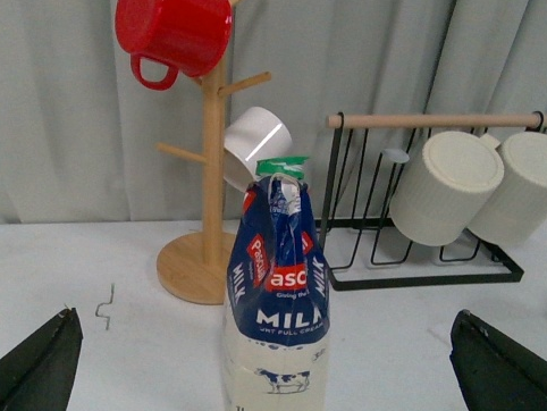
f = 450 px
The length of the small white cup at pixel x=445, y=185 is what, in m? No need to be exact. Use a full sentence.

The maximum extent of the small white cup at pixel x=445, y=185 is roughly 0.12 meters.

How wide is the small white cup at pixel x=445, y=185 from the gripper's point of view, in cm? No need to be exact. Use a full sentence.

The small white cup at pixel x=445, y=185 is approximately 7 centimeters in width.

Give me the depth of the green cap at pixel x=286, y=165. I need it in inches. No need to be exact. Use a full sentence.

The depth of the green cap at pixel x=286, y=165 is 11 inches.

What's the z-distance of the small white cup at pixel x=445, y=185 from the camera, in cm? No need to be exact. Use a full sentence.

Seen from the camera, the small white cup at pixel x=445, y=185 lies at a depth of 41 centimeters.

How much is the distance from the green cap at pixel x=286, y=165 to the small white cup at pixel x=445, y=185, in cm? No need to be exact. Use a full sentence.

The estimated distance from the small white cup at pixel x=445, y=185 to the green cap at pixel x=286, y=165 is 21 centimeters.

